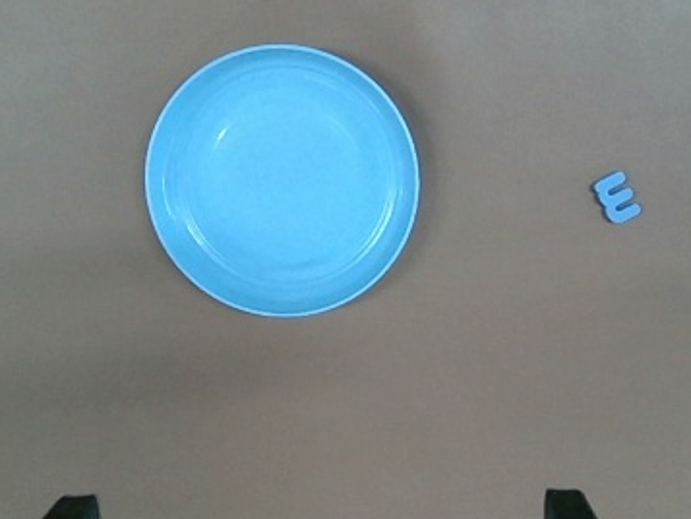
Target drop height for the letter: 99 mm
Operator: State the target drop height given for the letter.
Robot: 99 mm
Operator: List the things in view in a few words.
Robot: Blue plate, blue letter piece, dark gripper tips
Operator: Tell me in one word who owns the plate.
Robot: Unknown
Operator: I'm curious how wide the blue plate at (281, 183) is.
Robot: Approximately 7.9 in.
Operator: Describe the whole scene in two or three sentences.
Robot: A round blue plate sits on a plain brownish-grey surface, with a small blue letter-shaped piece off to its right. Two dark tips, likely the gripper's fingers, show at the bottom edge of the photo.
